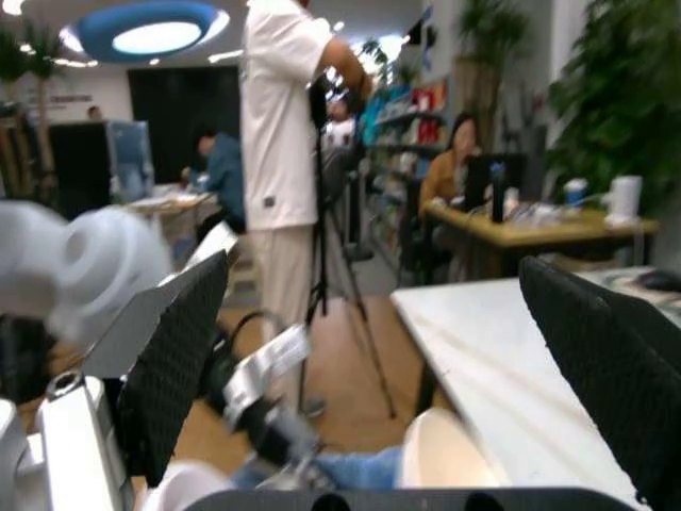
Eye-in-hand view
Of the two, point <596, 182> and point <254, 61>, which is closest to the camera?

point <254, 61>

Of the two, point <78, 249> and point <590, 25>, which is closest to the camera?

point <78, 249>

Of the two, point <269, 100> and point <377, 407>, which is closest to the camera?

point <269, 100>

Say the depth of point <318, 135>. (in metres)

1.33 m

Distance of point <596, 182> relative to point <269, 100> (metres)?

2.25 m

